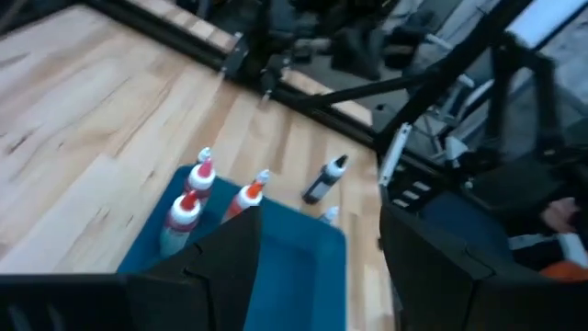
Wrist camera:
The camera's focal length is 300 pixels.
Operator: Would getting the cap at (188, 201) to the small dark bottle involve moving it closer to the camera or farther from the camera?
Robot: farther
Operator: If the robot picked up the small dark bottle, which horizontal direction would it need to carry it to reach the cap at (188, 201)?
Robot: left
